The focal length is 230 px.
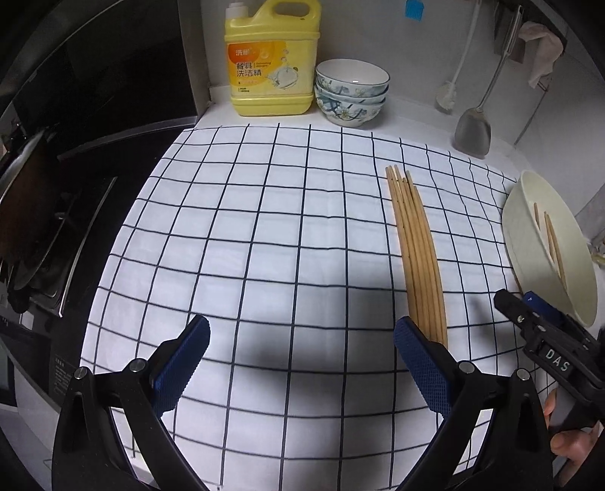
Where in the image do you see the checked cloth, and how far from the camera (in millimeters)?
[264,227], 237 millimeters

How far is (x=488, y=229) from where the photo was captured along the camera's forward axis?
26.1cm

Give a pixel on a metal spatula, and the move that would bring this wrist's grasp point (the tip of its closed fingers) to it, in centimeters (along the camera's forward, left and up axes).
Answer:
(474, 128), offset (17.1, -32.6, 26.9)

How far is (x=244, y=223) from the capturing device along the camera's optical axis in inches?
9.34

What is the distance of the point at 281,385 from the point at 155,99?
47.3cm

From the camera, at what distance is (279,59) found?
0.815 feet

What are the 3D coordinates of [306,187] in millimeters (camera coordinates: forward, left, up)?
(266, -4, 77)

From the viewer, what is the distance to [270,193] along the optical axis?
0.259 metres

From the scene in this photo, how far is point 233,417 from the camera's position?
0.146 metres

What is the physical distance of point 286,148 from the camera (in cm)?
29.4

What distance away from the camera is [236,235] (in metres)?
0.230

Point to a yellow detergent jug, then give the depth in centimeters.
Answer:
(270, 64), 25.4 centimeters

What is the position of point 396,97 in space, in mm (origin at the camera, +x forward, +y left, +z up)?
(357, -186, 308)

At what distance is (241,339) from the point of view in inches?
7.11

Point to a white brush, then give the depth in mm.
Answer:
(450,94), 309 mm

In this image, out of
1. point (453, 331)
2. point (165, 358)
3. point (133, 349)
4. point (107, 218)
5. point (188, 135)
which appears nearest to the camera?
point (165, 358)

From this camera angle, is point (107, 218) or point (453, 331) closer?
point (453, 331)

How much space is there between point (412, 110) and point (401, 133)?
9.0cm

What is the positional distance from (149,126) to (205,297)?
38.1cm

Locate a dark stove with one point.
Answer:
[59,213]

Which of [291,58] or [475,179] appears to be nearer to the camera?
[291,58]

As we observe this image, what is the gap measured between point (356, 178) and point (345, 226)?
0.080m
